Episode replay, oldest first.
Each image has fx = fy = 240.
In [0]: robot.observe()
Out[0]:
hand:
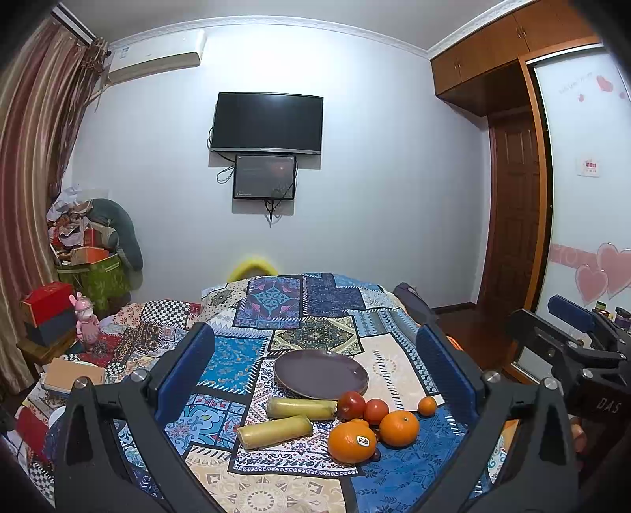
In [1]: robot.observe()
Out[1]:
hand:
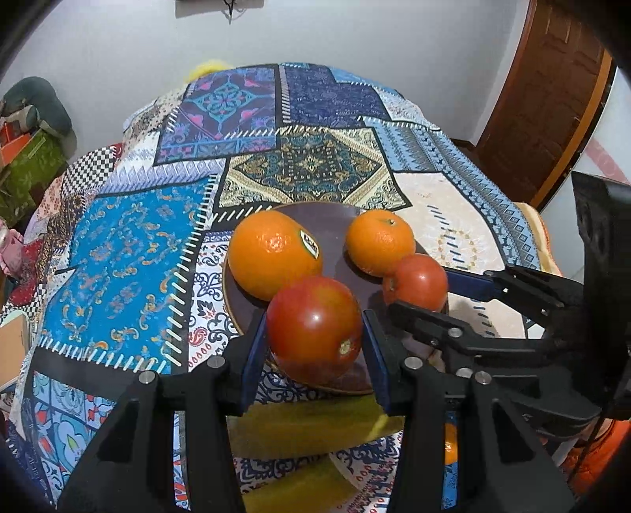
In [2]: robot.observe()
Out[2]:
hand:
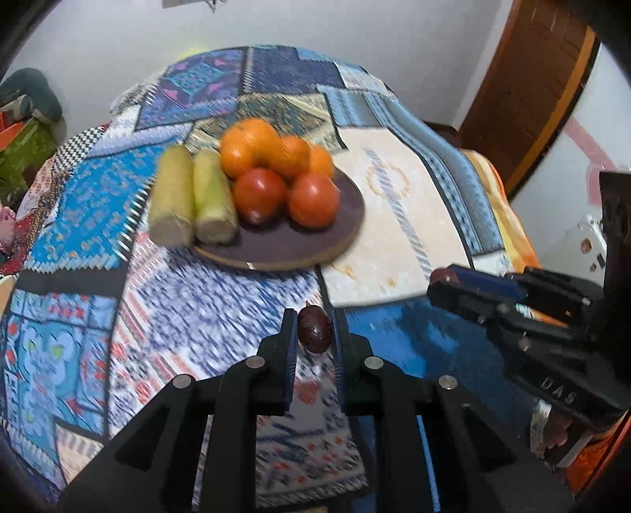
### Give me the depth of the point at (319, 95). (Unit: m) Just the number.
0.39

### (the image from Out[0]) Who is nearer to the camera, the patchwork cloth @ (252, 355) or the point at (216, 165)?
patchwork cloth @ (252, 355)

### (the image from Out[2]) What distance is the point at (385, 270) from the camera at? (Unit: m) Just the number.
0.21

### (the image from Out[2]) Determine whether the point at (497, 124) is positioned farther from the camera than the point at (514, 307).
Yes.

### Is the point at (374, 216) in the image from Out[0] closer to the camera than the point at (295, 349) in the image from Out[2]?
No.

